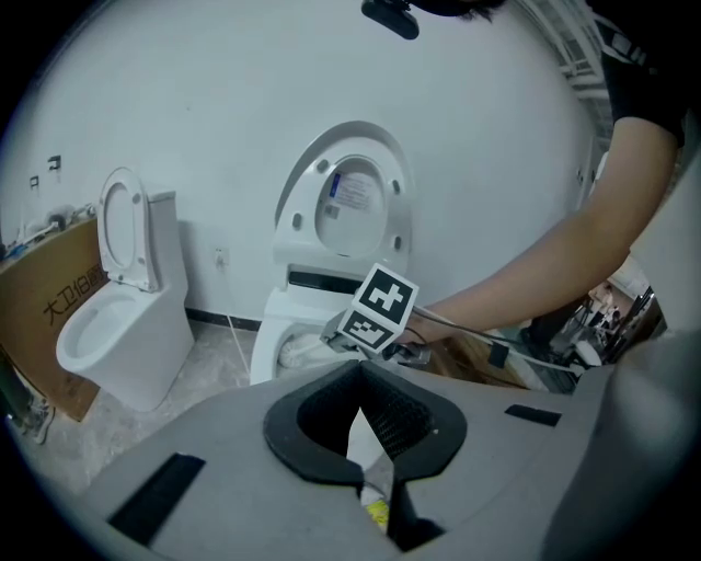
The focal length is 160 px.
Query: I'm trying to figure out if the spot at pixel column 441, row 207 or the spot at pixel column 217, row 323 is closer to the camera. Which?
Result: The spot at pixel column 441, row 207
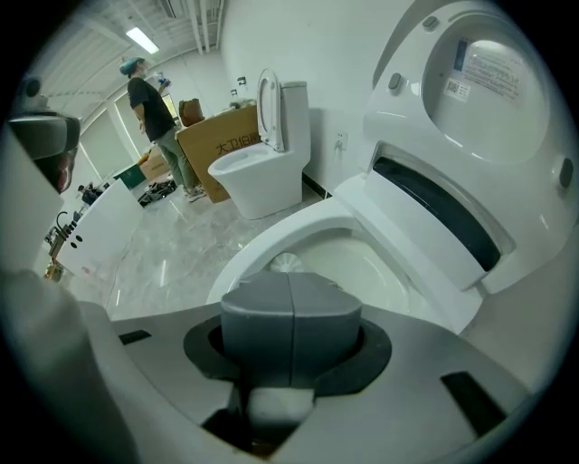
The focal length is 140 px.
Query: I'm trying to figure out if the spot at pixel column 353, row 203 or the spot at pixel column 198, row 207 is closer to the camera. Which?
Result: The spot at pixel column 353, row 203
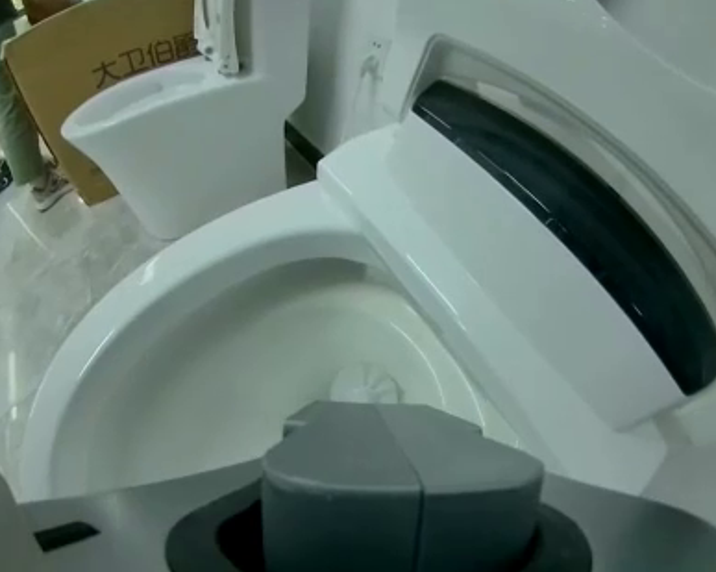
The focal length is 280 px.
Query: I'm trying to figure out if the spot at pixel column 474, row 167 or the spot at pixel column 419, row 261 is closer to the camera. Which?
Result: The spot at pixel column 474, row 167
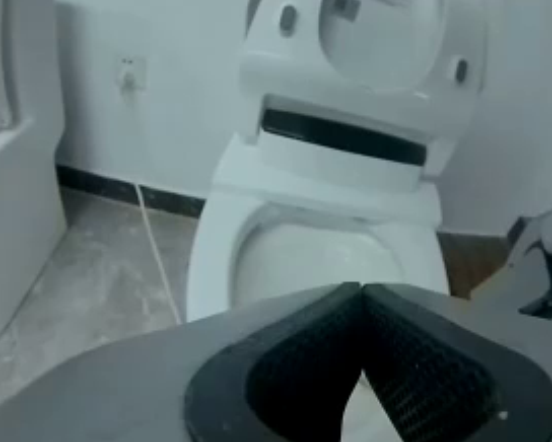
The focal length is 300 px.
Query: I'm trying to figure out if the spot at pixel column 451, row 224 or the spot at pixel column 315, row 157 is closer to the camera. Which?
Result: The spot at pixel column 315, row 157
